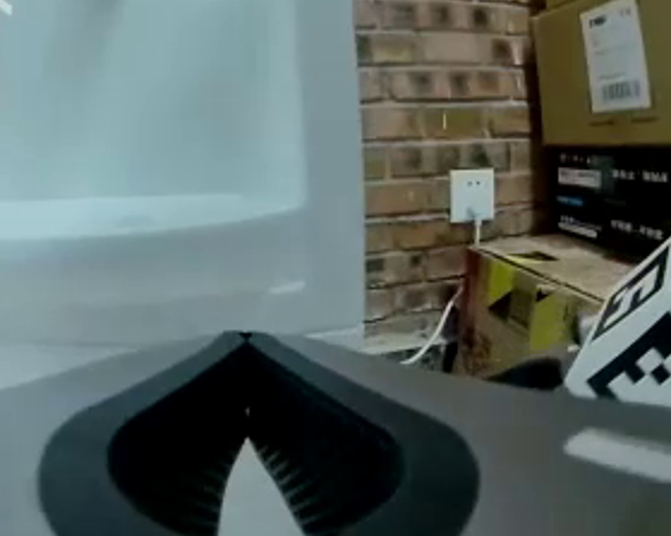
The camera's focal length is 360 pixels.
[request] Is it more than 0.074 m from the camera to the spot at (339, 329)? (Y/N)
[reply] Y
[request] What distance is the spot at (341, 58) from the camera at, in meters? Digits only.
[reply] 0.133
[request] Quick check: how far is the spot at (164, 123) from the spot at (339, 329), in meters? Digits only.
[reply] 0.124
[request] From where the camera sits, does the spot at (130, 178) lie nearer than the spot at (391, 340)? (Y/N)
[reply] Y
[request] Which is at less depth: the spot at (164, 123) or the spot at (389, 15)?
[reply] spot at (164, 123)
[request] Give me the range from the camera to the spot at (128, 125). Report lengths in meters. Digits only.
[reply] 0.138
